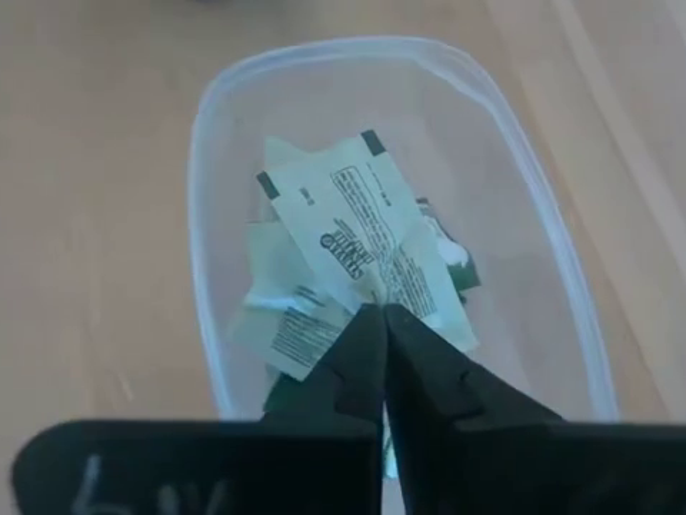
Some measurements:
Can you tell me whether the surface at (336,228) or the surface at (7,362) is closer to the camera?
The surface at (336,228)
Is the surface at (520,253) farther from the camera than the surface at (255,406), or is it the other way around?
The surface at (520,253)
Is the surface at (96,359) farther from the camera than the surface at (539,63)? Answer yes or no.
No
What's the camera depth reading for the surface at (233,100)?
Around 7.0in
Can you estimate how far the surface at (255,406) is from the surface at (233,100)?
Around 4.4in
